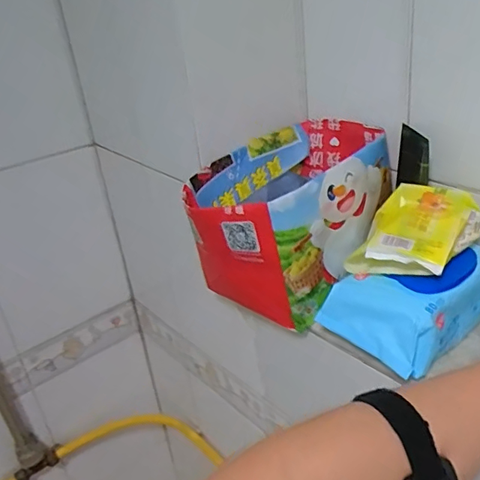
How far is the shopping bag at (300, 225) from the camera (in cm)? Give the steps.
Endpoints: (301, 122), (301, 332)
Real span ≈ 24.3 cm
Span in the image = 332 − 122 = 210 px
Focal length ≈ 500 px
Depth = focal length × real span ÷ span in the image = 500 × 24.3 ÷ 210 = 57.9 cm
